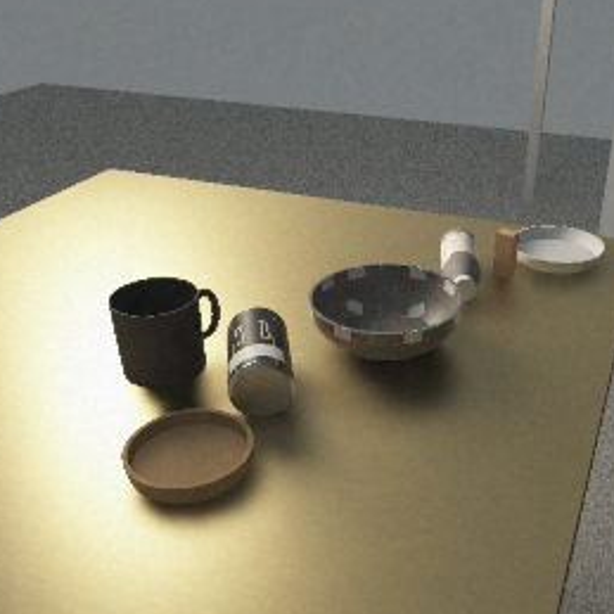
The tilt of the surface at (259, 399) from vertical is 0°.
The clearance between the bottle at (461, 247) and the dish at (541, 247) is 5.3 centimeters.
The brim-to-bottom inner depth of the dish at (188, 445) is 1.4 centimeters.
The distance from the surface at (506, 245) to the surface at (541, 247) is 12.6 centimeters.
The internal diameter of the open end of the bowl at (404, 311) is 16.9 centimeters.
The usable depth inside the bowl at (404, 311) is 5.0 centimeters.
